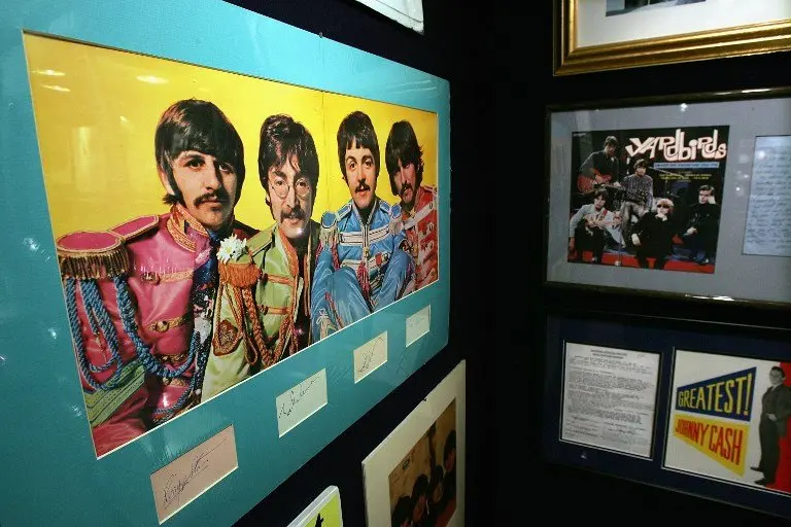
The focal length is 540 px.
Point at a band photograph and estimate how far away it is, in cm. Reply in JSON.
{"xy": [218, 222], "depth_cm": 61.8}
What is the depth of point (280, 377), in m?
0.719
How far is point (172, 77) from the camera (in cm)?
55.1
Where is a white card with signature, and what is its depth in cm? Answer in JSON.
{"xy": [301, 401], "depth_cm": 76.3}
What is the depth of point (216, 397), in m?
0.631
